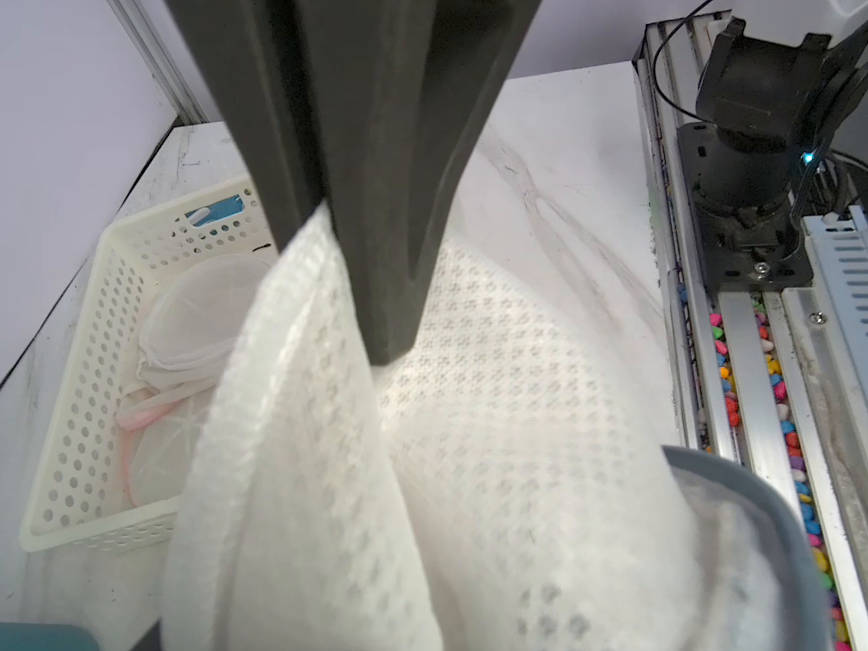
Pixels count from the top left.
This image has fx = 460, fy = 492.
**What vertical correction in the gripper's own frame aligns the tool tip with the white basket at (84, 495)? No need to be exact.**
Down by 190 mm

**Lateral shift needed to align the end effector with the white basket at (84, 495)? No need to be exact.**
Left by 248 mm

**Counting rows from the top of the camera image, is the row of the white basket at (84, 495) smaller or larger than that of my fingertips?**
Smaller

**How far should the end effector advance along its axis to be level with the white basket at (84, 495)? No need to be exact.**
Approximately 231 mm

